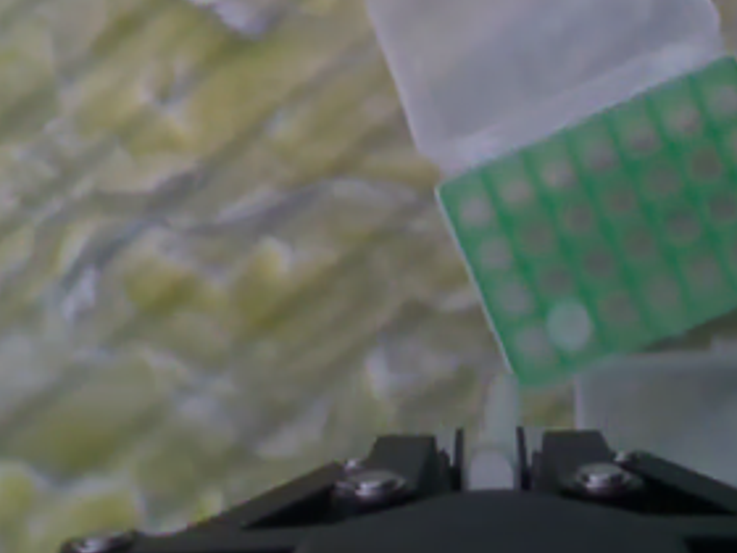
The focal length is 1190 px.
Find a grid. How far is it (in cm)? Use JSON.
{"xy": [635, 225], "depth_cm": 43.5}
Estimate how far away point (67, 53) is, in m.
0.586
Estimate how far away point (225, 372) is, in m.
0.588
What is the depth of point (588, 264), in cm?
43.6
